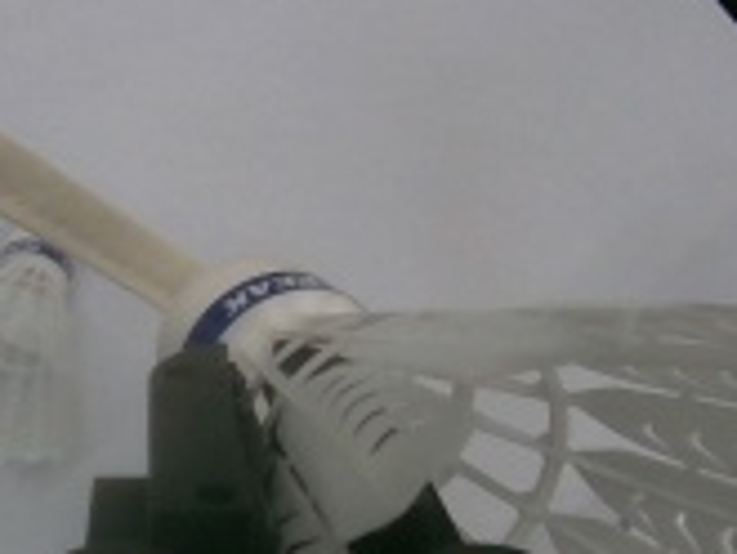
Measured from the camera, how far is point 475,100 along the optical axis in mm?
475

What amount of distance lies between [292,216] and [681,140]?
0.229 meters

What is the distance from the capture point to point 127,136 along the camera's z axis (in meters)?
0.375

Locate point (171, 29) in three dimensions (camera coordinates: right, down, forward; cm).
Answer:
(-8.2, -10.3, 40.6)

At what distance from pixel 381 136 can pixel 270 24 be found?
0.069m

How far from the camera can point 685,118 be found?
1.773ft

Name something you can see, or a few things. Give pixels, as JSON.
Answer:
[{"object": "shuttlecock", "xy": [457, 422]}]

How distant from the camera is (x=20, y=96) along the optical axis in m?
0.357

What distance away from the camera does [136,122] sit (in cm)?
37.9

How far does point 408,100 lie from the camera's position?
45.5cm

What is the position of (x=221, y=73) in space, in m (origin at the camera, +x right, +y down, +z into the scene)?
(-0.062, -0.085, 0.409)

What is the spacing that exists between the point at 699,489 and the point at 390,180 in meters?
0.274

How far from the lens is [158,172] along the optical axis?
375 mm

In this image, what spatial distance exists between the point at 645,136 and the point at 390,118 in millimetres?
144

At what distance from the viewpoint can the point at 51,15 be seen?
1.241 feet
